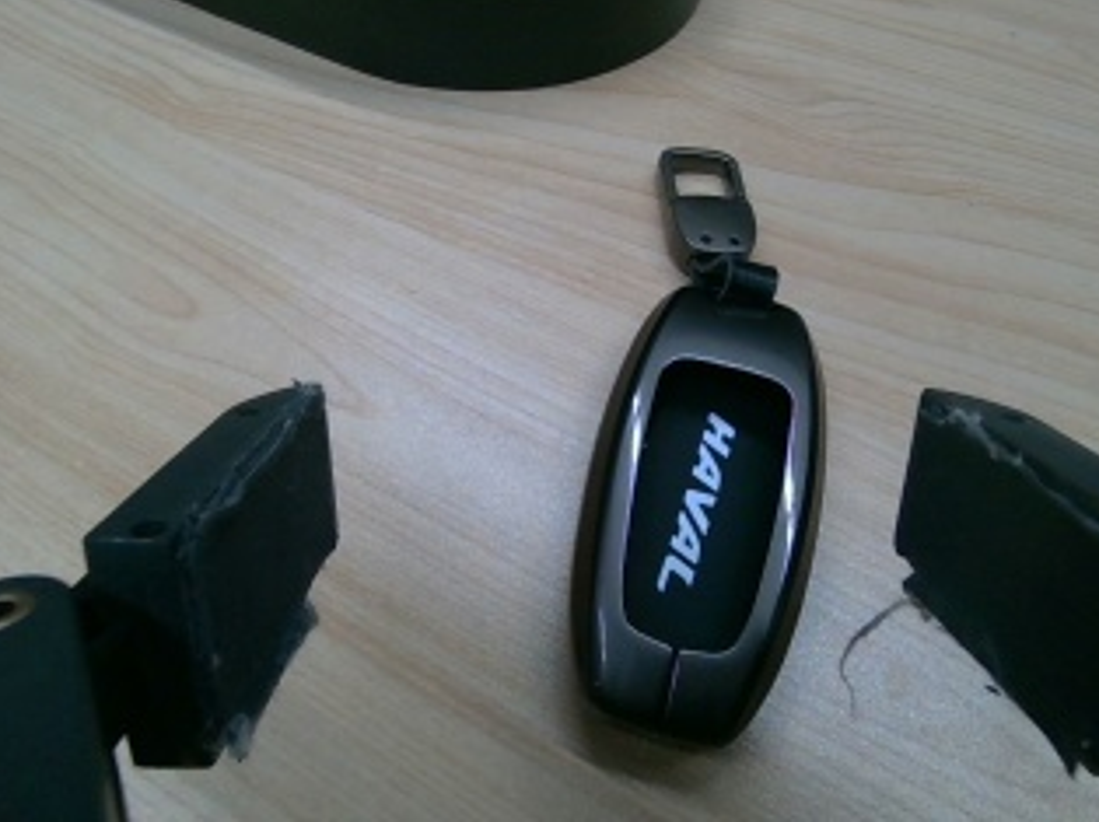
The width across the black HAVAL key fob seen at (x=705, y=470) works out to 40 millimeters.
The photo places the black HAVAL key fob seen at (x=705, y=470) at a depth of 135 millimeters.
